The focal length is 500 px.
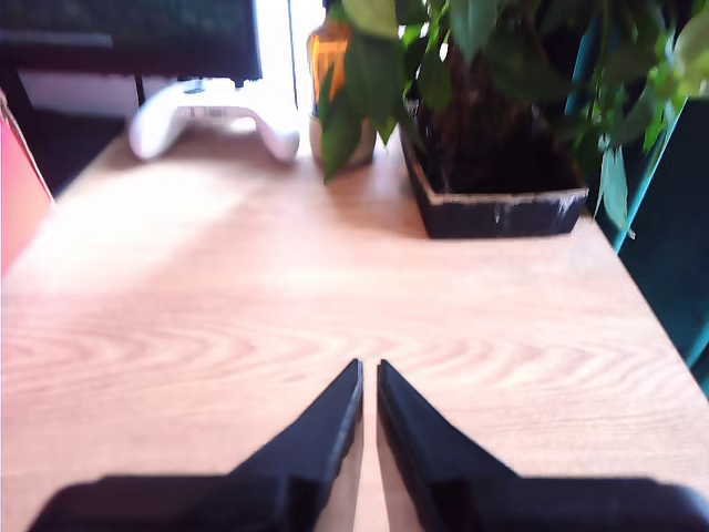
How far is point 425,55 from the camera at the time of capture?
1.150ft

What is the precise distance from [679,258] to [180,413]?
1.847 feet

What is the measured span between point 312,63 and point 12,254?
272mm

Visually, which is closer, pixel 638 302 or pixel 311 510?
pixel 311 510

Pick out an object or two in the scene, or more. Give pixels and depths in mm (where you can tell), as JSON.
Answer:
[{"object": "potted plant", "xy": [499, 194]}, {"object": "white controller", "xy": [209, 115], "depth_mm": 487}]

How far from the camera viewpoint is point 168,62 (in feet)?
1.127

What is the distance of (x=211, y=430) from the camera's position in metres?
0.271

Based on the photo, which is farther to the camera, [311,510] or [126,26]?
[126,26]

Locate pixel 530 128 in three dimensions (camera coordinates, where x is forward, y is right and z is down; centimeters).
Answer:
(43.8, 14.6, -12.0)

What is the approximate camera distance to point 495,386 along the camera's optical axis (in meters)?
0.294

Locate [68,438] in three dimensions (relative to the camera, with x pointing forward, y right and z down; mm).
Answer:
(267, -154, 91)

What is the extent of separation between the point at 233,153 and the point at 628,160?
376mm

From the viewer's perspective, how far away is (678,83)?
305mm

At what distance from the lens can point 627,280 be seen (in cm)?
36.3

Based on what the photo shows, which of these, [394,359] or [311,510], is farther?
[394,359]

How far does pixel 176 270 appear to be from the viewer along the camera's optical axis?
0.366m

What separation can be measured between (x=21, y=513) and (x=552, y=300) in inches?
12.80

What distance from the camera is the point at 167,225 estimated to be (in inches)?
16.00
